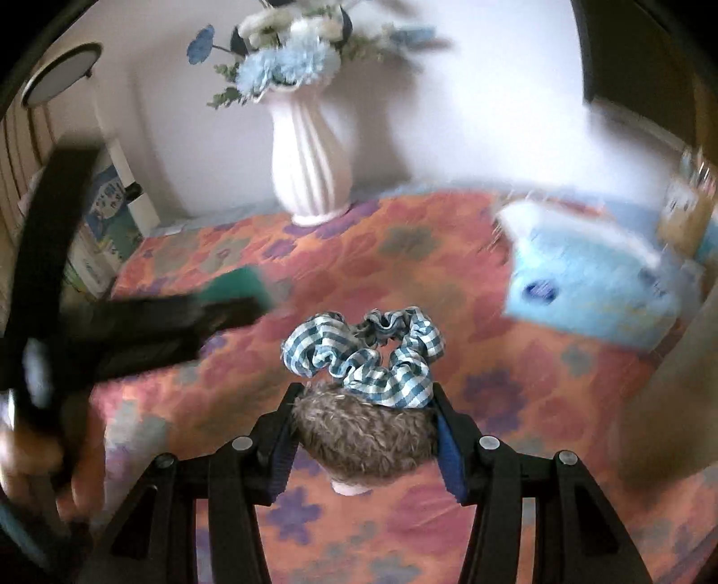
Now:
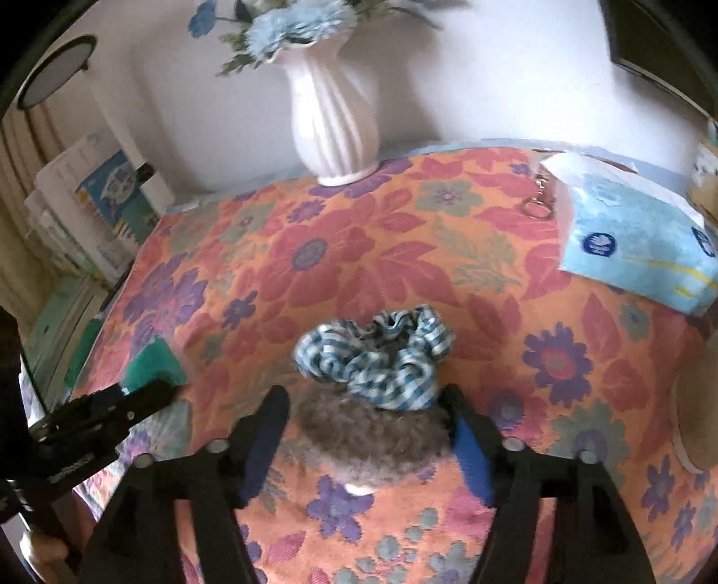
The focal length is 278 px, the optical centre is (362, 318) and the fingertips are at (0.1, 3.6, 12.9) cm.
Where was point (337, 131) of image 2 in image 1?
[312, 172]
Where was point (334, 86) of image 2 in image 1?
[313, 128]
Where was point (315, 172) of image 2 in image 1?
[290, 210]
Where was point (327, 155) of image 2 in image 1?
[302, 194]
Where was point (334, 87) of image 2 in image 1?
[312, 129]
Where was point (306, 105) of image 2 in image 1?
[285, 145]
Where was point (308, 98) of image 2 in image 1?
[288, 138]
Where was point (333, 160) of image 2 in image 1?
[306, 199]
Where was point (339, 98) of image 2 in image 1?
[316, 140]
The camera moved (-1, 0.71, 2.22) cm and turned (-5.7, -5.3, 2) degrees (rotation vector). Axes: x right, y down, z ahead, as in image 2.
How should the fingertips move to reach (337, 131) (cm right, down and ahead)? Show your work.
In image 1: (312, 172)
Lens distortion: too large to triangulate
Depth ~ 22.0 cm
Right of the camera ~ -2.3 cm
Down from the camera ~ -17.8 cm
Offset = (right, down, depth) - fingertips = (-2.3, -17.8, 22.0) - (0.1, 3.6, 12.9) = (-2.4, -21.4, 9.1) cm
Between the fingers? no
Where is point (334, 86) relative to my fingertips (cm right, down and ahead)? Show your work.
In image 1: (313, 128)
Lens distortion: too large to triangulate
Depth ~ 19.4 cm
Right of the camera ~ -2.6 cm
Down from the camera ~ -22.1 cm
Offset = (right, down, depth) - fingertips = (-2.6, -22.1, 19.4) - (0.1, 3.6, 12.9) = (-2.7, -25.7, 6.5) cm
Between the fingers? no
